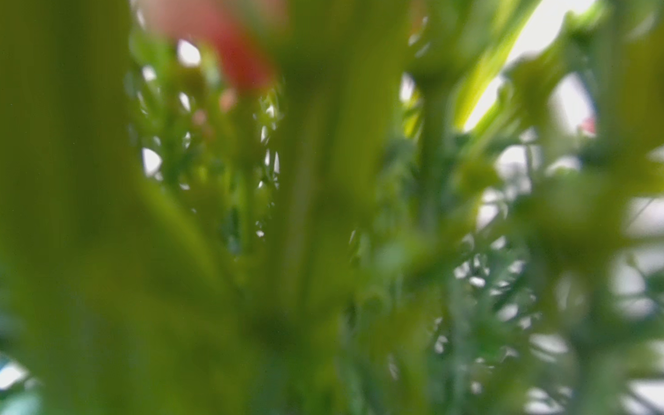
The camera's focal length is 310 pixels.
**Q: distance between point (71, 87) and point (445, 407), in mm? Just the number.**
105

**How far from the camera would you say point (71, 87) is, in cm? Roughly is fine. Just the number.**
4

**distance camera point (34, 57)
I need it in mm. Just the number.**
38

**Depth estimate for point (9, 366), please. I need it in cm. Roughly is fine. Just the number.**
5

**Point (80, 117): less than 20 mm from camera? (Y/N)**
N

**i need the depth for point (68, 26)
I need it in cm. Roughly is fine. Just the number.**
4

